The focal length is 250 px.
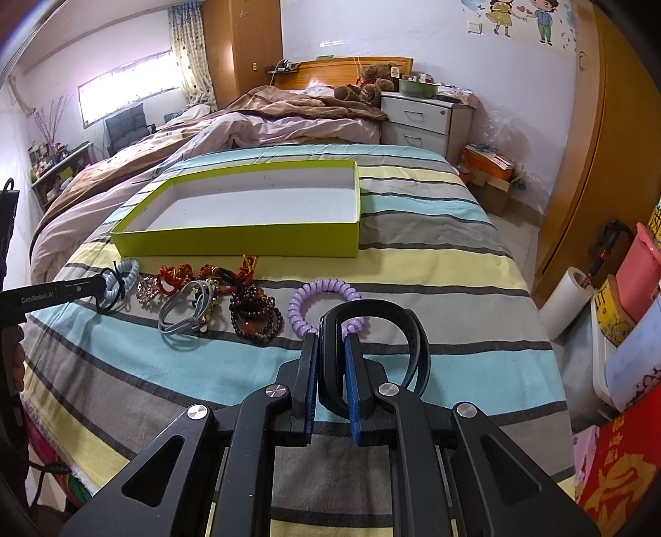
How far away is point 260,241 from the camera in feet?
0.669

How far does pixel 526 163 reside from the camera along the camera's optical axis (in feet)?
3.475

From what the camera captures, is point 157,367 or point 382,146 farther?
point 382,146

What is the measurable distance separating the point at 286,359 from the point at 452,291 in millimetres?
132

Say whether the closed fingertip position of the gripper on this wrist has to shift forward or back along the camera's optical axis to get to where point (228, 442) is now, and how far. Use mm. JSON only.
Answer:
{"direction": "back", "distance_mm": 70}

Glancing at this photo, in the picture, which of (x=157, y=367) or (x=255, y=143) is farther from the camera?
(x=255, y=143)

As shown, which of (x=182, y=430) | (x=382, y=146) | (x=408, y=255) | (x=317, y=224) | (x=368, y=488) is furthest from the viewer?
(x=382, y=146)

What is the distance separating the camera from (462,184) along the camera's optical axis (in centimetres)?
32.4

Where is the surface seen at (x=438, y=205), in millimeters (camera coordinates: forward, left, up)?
(272, -131, 85)

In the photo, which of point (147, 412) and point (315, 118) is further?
point (315, 118)

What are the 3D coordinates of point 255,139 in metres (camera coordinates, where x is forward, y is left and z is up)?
(0.880, 0.289, 0.549)

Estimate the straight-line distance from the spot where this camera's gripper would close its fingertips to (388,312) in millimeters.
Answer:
36

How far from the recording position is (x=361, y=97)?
3.783ft

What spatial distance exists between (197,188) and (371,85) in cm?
123.9

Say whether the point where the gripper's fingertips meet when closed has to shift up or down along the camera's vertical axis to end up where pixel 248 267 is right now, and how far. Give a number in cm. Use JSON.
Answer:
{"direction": "up", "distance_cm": 4.5}

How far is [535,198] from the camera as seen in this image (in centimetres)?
111.6

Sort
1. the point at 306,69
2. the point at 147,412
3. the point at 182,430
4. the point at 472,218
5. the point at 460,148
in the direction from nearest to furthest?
the point at 182,430 → the point at 147,412 → the point at 472,218 → the point at 460,148 → the point at 306,69

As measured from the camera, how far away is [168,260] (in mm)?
221

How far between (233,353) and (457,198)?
0.996ft

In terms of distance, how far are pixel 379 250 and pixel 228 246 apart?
0.132 m

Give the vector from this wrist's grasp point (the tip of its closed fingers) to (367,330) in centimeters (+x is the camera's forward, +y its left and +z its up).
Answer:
(3.2, -2.4, 0.2)

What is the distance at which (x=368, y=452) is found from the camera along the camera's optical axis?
105 mm

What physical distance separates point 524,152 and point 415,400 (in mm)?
1674

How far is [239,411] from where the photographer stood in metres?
0.064

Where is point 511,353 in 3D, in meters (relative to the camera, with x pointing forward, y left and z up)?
(0.136, -0.126, -0.053)

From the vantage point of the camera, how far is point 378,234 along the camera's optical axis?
23.3 cm

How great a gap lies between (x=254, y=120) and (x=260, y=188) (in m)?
0.793
